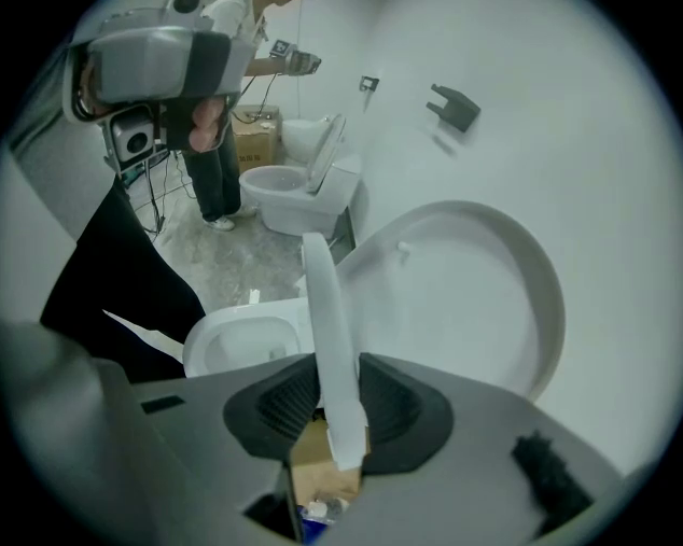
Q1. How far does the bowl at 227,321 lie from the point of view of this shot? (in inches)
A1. approx. 19.1 inches

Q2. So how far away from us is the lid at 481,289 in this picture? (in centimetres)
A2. approx. 16.2 centimetres

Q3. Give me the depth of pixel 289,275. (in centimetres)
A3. approx. 102.5 centimetres

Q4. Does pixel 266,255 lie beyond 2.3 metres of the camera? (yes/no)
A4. no

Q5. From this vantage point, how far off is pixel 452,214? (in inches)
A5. approx. 7.1 inches

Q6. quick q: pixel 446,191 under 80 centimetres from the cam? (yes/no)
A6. yes

